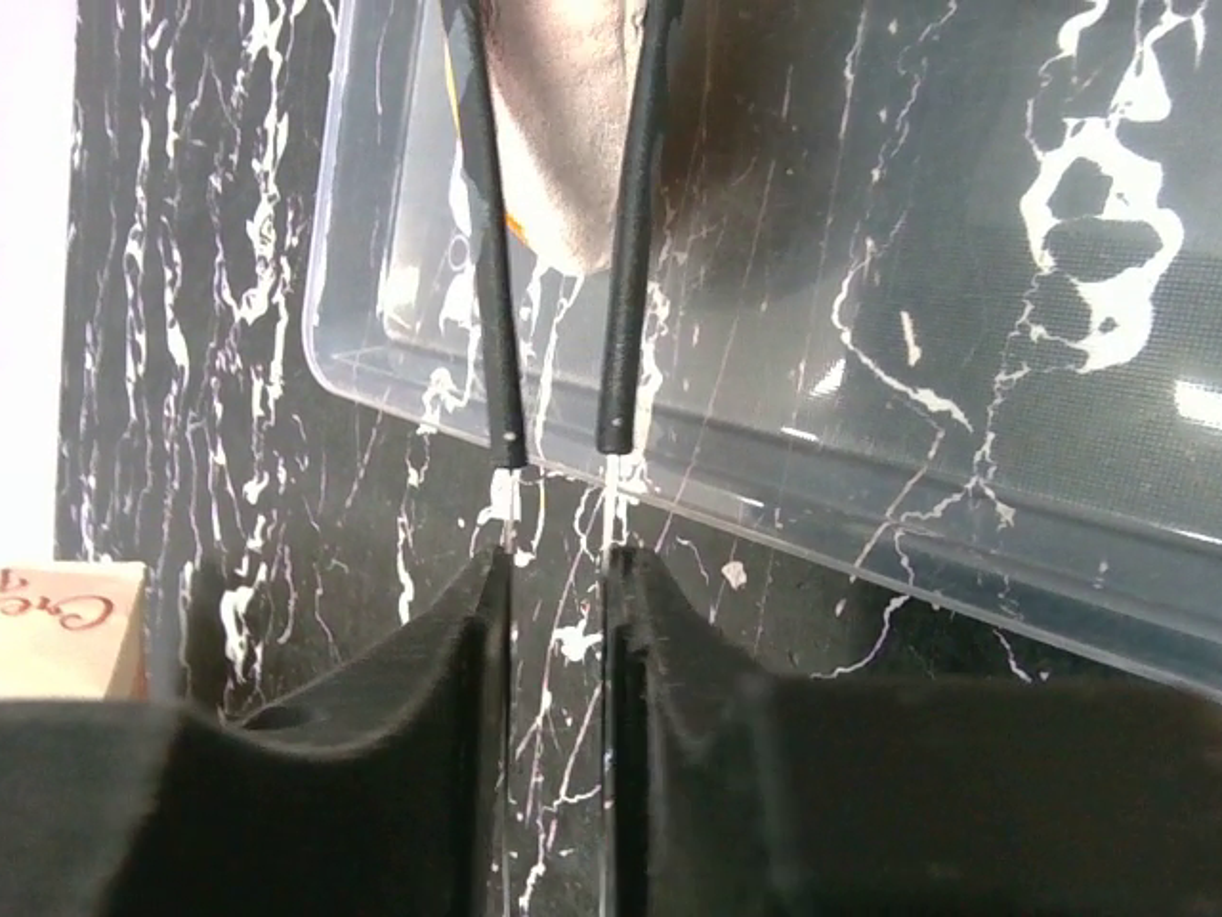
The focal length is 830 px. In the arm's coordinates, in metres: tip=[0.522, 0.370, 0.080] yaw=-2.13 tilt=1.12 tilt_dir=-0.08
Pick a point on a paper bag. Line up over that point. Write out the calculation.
Paper bag: pixel (4, 631)
Spot straight below the gripper: (737, 549)
Offset right in the picture ~ -0.276 m
Offset up in the picture ~ -0.036 m
Picture right, in the arm's axes = (cos(yaw), sin(yaw)) = (cos(-2.13), sin(-2.13)) = (-0.531, -0.848)
Picture up, in the arm's axes = (-sin(yaw), cos(yaw)) = (0.848, -0.531)
Move = offset right * picture right + offset up * picture up = -0.276 * (-0.531, -0.848) + (-0.036) * (0.848, -0.531) = (0.116, 0.253) m
New position = tip + move = (0.522, 0.370) + (0.116, 0.253) = (0.638, 0.623) m
Distance to move = sqrt(0.116**2 + 0.253**2) = 0.278 m
Lined up before the move (within 0.02 m)? 0.278 >= 0.02, so no
